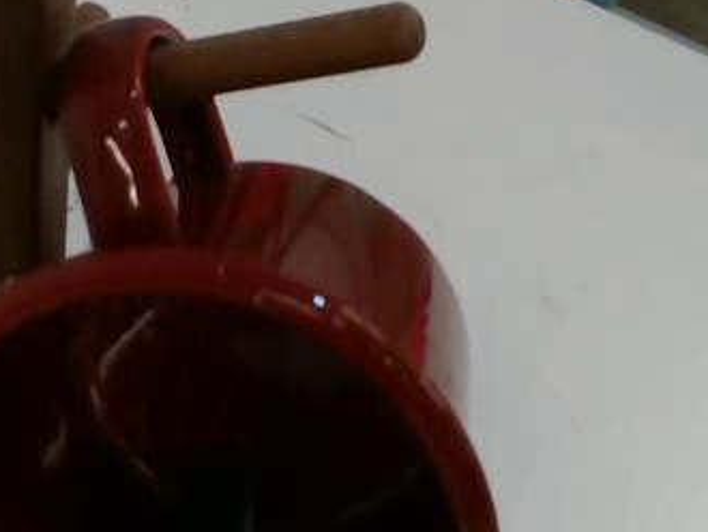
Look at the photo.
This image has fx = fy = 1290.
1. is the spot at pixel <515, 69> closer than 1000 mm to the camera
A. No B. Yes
B.
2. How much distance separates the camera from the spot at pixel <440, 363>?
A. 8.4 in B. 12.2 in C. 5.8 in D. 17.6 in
A.
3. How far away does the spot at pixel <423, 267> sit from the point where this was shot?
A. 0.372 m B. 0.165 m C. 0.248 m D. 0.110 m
C.
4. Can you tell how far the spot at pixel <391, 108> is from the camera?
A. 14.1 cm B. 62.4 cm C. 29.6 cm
B.
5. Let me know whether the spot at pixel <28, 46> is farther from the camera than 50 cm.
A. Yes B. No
B.
